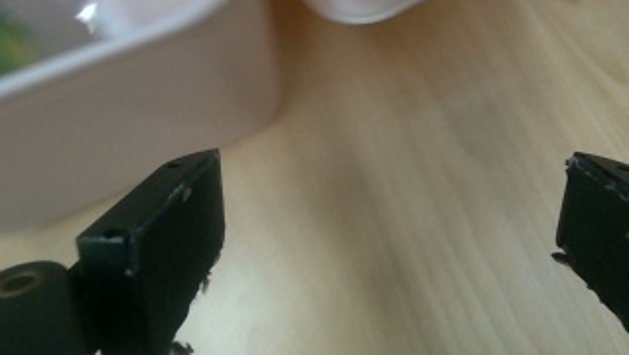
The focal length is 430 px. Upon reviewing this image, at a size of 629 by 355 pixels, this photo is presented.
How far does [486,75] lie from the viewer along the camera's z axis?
21.4 cm

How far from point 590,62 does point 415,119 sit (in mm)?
102

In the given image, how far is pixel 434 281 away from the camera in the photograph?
0.204m

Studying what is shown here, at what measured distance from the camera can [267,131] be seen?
21.1 cm

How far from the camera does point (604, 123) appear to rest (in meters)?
0.211

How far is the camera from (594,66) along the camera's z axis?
0.702 feet

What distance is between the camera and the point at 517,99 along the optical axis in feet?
0.697

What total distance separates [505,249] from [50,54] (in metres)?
0.242

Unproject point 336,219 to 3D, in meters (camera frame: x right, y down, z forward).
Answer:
(0.011, 0.020, 0.207)

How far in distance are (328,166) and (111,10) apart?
0.134 m

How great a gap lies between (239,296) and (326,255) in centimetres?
4.4

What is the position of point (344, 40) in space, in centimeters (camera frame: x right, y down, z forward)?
(1.5, -7.0, 21.6)

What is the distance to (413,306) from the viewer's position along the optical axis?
0.666 feet

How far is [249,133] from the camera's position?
20.8 cm

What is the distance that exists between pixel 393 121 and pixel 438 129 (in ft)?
0.077

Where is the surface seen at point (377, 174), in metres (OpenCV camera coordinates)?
(0.031, -0.002, 0.209)

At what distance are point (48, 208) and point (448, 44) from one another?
0.201 metres

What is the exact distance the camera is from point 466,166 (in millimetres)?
209
